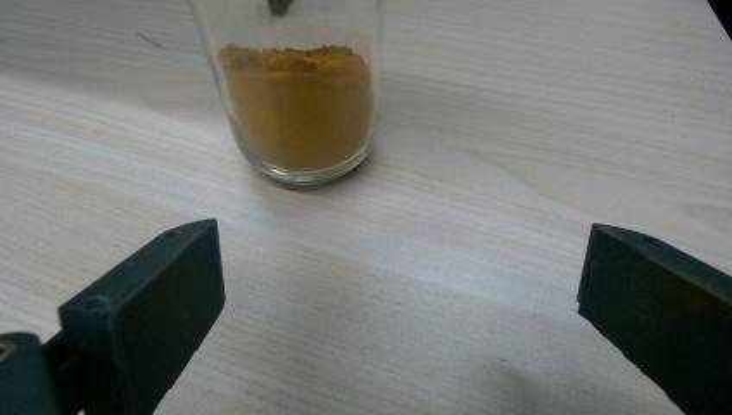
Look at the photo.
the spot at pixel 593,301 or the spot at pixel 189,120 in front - the spot at pixel 593,301
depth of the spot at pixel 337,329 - 135 mm
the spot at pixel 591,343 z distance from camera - 133 mm
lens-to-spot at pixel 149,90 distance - 230 mm
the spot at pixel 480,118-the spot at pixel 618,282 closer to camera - the spot at pixel 618,282
